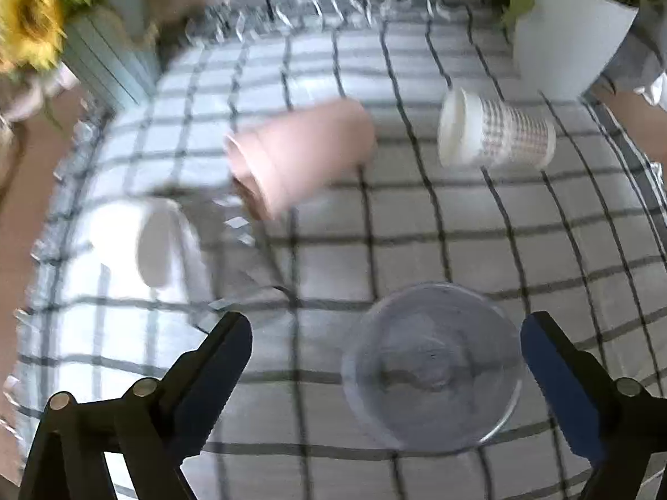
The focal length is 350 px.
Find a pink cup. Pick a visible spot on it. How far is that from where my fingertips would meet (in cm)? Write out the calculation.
Where the fingertips would meet: at (385, 309), depth ≈ 13.1 cm
Pink cup: at (281, 162), depth ≈ 22.6 cm
Forward = object depth - fingertip depth = 22.6 - 13.1 = 9.5 cm
Right of the fingertips ≈ -7.0 cm
Down from the fingertips ≈ -7.2 cm
Total distance = √(forward² + right² + down²) = √(9.5² + (-7.0)² + (-7.2)²) = 13.8 cm
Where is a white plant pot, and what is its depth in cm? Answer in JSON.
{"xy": [571, 33], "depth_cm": 29.6}
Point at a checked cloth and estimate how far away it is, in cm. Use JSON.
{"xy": [587, 241], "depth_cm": 27.9}
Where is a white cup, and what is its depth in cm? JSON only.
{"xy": [480, 130], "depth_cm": 26.1}
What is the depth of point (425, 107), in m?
0.35
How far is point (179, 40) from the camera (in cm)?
39.6
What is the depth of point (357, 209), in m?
0.28
